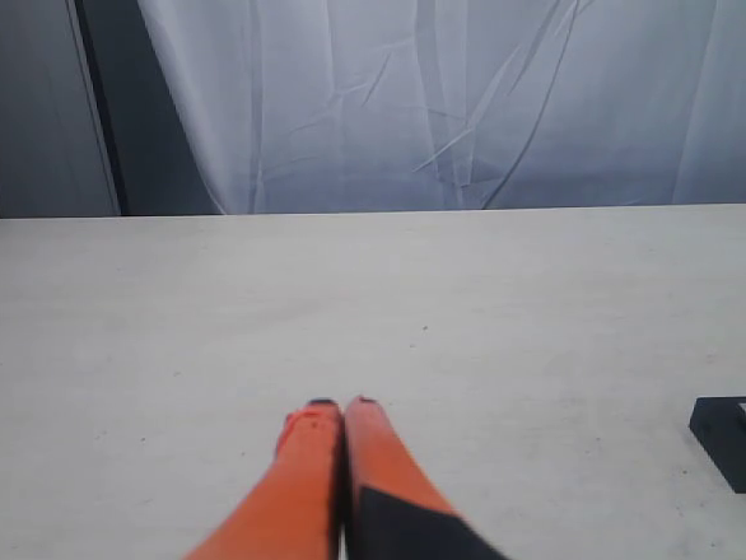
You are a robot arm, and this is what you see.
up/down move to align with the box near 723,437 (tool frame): 141 mm down.
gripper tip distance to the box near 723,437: 332 mm.
